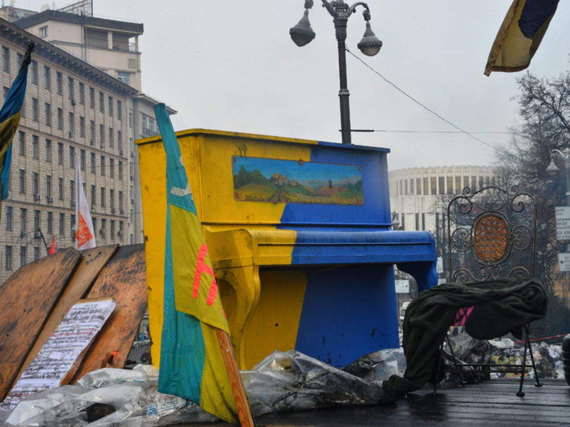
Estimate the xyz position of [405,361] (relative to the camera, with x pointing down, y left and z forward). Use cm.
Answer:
(113, -92, 611)

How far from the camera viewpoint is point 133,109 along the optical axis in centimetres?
7375

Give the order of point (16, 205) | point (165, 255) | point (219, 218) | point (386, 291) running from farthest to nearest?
point (16, 205) > point (386, 291) > point (219, 218) > point (165, 255)

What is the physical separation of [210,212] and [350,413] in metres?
2.06

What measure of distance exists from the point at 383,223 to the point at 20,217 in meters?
51.9

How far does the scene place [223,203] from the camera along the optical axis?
6316mm

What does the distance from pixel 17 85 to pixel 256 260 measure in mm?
2774

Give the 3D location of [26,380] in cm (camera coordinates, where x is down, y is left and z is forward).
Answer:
(138, 212, 659)

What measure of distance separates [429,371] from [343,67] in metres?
7.13

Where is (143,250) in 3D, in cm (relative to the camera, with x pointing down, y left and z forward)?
(36, 138, 785)

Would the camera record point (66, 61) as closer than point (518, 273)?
No

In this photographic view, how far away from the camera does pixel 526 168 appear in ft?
109

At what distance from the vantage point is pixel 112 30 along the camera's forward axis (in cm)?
7600

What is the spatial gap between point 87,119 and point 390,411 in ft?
206

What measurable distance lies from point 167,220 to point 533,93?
1065 inches

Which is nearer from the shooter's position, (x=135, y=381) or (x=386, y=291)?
(x=135, y=381)

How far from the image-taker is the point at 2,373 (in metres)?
7.06

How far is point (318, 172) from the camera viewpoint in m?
7.04

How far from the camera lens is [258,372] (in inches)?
204

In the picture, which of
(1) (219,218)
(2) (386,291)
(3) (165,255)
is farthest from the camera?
(2) (386,291)

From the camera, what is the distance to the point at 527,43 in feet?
17.6

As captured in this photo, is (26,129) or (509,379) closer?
(509,379)

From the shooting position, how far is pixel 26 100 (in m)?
57.2
